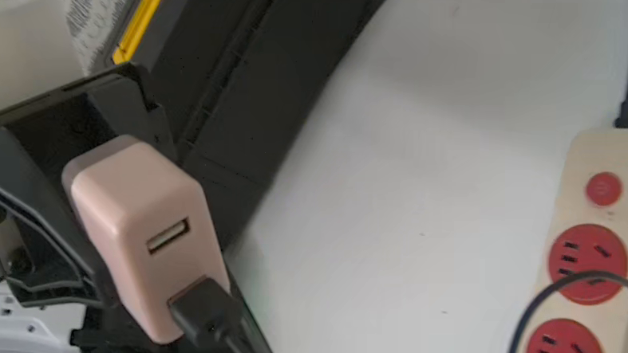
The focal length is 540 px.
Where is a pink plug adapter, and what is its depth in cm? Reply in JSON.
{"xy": [133, 217], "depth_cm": 13.5}
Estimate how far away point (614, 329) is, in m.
0.25
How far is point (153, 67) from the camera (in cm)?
48.9
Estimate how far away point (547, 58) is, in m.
0.36
